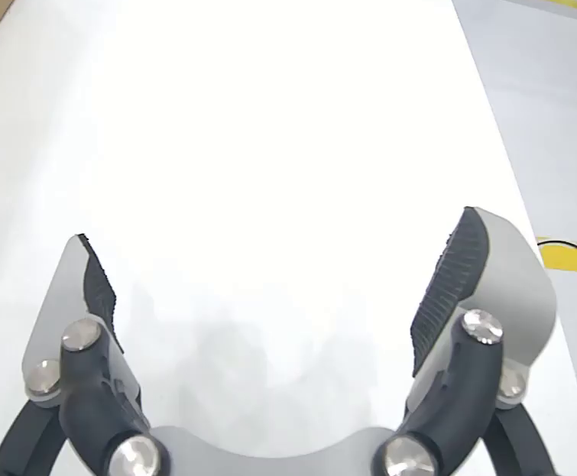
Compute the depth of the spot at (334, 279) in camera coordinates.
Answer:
About 0.208m
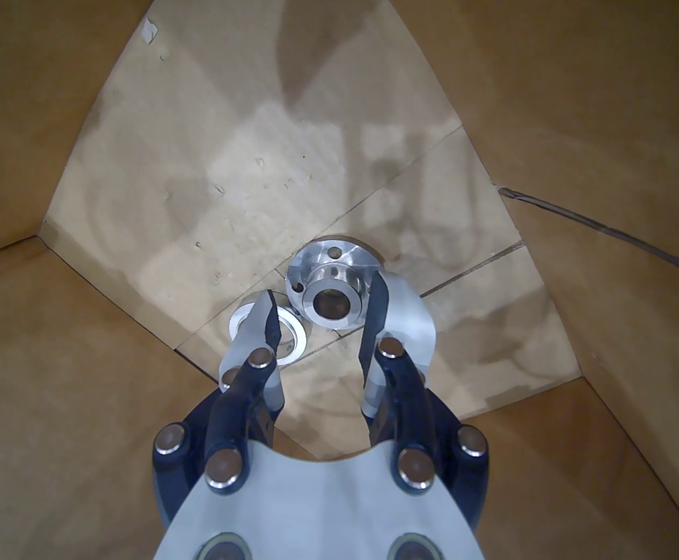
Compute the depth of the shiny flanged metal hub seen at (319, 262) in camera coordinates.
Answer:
About 0.137m
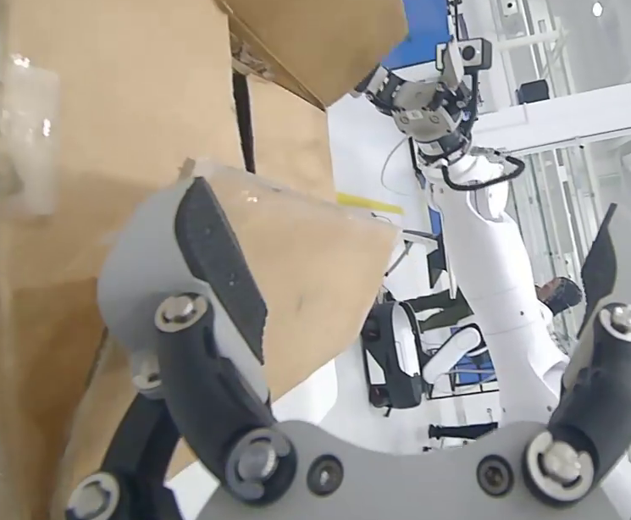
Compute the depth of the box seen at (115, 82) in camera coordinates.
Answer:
About 0.168m
